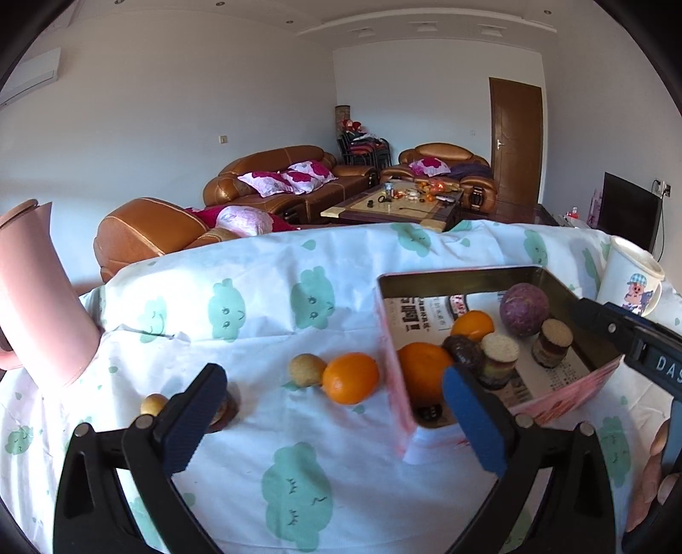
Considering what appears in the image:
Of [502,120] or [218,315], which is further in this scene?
[502,120]

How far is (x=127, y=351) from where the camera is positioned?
0.208 metres

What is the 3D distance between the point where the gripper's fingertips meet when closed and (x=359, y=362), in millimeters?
46

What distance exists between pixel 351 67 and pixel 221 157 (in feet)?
9.881

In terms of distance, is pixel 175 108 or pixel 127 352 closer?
pixel 127 352

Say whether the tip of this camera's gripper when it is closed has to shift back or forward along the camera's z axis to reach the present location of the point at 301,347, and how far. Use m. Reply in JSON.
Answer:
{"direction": "forward", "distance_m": 0.091}

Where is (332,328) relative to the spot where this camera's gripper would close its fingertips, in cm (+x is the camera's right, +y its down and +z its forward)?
(-0.1, 0.0, 10.9)

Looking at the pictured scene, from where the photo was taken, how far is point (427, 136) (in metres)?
3.448

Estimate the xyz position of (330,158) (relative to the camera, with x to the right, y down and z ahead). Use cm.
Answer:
(-4.6, -192.8, 345.2)

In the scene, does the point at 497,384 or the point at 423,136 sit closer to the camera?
the point at 497,384

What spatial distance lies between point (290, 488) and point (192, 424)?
9.2 cm

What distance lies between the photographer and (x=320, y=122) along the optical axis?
3515 millimetres

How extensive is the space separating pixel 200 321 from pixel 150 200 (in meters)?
1.180

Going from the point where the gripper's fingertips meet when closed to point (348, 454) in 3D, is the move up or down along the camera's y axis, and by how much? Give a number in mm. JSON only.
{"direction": "down", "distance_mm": 68}

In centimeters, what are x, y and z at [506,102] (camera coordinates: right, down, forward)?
(269.1, -294.0, 256.1)

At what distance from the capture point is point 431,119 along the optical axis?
3279mm

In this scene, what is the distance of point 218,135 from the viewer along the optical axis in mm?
2183

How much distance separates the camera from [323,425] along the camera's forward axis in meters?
0.161

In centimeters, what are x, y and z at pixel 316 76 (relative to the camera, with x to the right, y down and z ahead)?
(-26.7, -343.0, 310.2)

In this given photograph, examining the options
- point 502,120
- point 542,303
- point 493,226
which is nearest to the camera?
point 542,303

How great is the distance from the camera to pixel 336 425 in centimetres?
16.0

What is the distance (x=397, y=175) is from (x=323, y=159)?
1057 millimetres

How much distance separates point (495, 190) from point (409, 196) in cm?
172.0

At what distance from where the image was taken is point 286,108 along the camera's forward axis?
284.8 cm

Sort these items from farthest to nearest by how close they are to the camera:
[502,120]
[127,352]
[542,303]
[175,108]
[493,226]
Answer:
[502,120], [175,108], [493,226], [127,352], [542,303]

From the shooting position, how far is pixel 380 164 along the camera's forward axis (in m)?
3.688

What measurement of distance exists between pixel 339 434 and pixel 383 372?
62 millimetres
